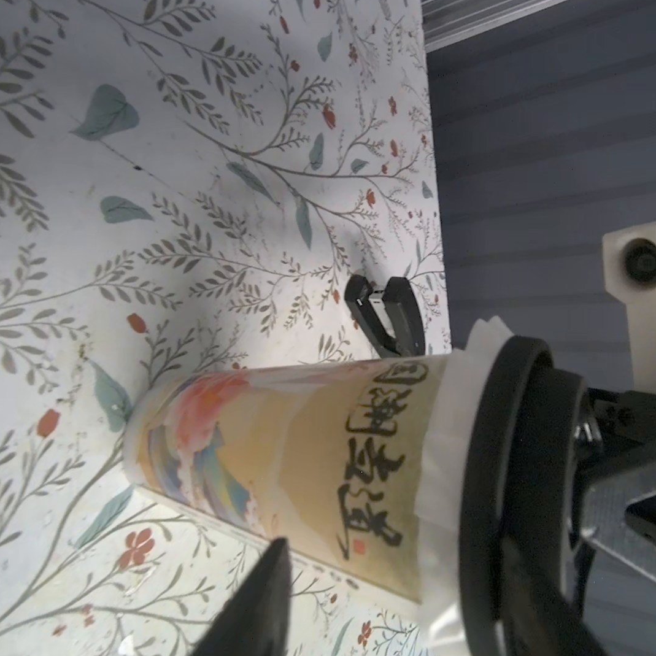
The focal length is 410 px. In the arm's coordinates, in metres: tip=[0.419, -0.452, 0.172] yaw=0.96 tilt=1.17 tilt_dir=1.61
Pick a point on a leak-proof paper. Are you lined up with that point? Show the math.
Leak-proof paper: at (445, 465)
Where the gripper would land if it went straight down: (389, 557)
Gap right in the picture: about 0.005 m
Gap up in the picture: about 0.018 m
Picture right, in the arm's axes = (cos(yaw), sin(yaw)) = (cos(0.96), sin(0.96)) = (0.574, 0.819)
Picture up, in the arm's axes = (-sin(yaw), cos(yaw)) = (-0.819, 0.574)
Move = gap right * picture right + gap up * picture up = 0.005 * (0.574, 0.819) + 0.018 * (-0.819, 0.574) = (-0.012, 0.014) m
Target = tip + move = (0.419, -0.452) + (-0.012, 0.014) = (0.407, -0.438) m
Length of the move = sqrt((-0.012)^2 + 0.014^2) = 0.018 m
Lined up (within 0.02 m)? 0.018 < 0.02, so yes
